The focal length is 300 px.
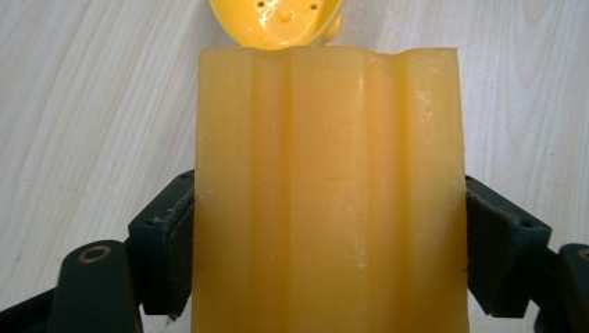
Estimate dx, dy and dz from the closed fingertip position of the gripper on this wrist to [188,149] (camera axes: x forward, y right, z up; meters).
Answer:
(0.077, -0.077, 0.019)

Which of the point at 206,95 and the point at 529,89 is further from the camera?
the point at 529,89

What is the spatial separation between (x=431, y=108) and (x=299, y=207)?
0.133ft

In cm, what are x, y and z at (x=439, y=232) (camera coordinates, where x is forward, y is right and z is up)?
(7.3, 3.5, -1.6)

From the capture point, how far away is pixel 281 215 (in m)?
0.07

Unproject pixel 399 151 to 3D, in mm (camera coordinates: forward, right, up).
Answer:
(74, 26, 4)

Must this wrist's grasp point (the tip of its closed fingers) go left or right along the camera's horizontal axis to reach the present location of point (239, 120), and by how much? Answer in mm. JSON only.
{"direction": "left", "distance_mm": 23}

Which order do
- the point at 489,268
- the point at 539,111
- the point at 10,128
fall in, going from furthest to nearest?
the point at 10,128, the point at 539,111, the point at 489,268

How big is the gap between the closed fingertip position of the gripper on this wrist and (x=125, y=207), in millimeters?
137

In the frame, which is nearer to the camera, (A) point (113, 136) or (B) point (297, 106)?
(B) point (297, 106)

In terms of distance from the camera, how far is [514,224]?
64 millimetres

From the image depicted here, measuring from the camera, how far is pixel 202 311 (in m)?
0.07

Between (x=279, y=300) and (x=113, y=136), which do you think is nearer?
(x=279, y=300)

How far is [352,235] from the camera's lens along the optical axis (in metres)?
0.07

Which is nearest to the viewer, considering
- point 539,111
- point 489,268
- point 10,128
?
point 489,268

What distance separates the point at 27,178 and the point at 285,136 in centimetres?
21.2

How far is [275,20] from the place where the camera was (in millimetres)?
188

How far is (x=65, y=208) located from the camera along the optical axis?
0.619 ft

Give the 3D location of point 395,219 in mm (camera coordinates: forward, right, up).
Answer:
(73, 24, -13)

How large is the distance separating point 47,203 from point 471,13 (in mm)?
300

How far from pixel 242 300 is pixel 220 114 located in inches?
1.80

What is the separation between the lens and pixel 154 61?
0.20 m

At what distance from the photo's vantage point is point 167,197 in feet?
0.25

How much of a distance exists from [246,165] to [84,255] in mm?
40

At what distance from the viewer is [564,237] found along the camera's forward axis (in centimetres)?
16.6

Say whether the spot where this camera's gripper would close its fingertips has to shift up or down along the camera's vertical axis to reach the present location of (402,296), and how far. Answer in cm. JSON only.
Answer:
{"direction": "down", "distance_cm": 2.4}

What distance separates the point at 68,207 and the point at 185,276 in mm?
163
